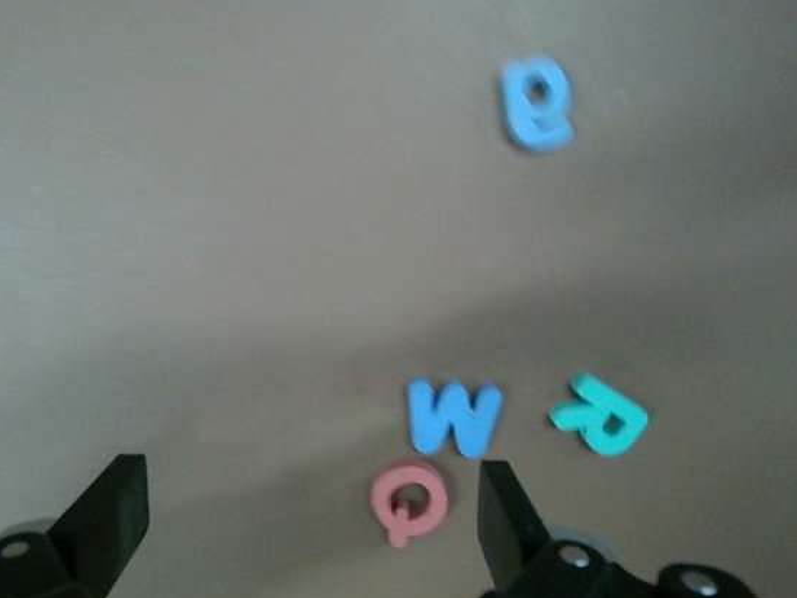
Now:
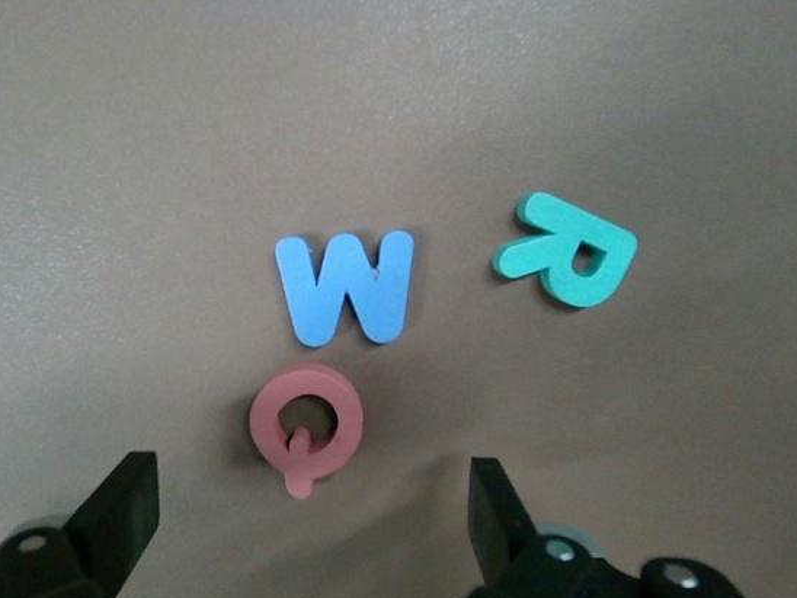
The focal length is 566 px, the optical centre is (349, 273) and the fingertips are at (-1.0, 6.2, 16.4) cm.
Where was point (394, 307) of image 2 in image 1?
[481, 436]
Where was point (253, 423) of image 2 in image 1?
[372, 494]
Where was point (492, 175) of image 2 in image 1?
[558, 359]
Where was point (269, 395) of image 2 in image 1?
[387, 478]
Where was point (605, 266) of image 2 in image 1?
[624, 432]
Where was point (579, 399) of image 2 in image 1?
[594, 512]
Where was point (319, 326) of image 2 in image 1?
[430, 440]
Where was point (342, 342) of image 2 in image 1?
[443, 453]
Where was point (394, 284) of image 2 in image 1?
[483, 421]
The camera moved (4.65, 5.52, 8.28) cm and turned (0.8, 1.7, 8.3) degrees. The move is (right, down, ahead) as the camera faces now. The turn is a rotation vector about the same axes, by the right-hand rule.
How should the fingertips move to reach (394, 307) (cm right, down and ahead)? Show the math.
Same point in image 1: (481, 436)
Lens distortion: small
Corrected for the turn = (481, 436) rotated by (-0.8, -1.7, -8.3) degrees = (487, 424)
Disparity in y = 424 − 307 = 117 px
Pixels from centre = 424 − 273 = 151 px
Depth = (focal length × move down − pixels from centre × move ahead) / disparity = (566 × 5.52 − 151 × 8.28) / 117 = (3124.32 − 1250.28) / 117 = 1874.04 / 117 = 16.0 cm
Right of the camera = (x − centre x) × depth / focal length = (394 − 349) × 16.0 / 566 = 1.3 cm
Down from the camera = (y − centre y) × depth / focal length = (307 − 273) × 16.0 / 566 = 1.0 cm
Offset = (right, down, depth) − fingertips = (1.3, 1.0, 16.0) − (-1.0, 6.2, 16.4) = (2.3, -5.2, -0.4) cm
Between the fingers? no
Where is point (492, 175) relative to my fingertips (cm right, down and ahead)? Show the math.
Same point in image 1: (558, 359)
Lens distortion: small
Corrected for the turn = (558, 359) rotated by (-0.8, -1.7, -8.3) degrees = (550, 336)
Disparity in y = 336 − 175 = 161 px
Pixels from centre = 336 − 273 = 63 px
Depth = (focal length × move down − pixels from centre × move ahead) / disparity = (566 × 5.52 − 63 × 8.28) / 161 = (3124.32 − 521.64) / 161 = 2602.68 / 161 = 16.2 cm
Right of the camera = (x − centre x) × depth / focal length = (492 − 349) × 16.2 / 566 = 4.1 cm
Down from the camera = (y − centre y) × depth / focal length = (175 − 273) × 16.2 / 566 = -2.8 cm
Offset = (right, down, depth) − fingertips = (4.1, -2.8, 16.2) − (-1.0, 6.2, 16.4) = (5.1, -9.0, -0.2) cm
Between the fingers? no
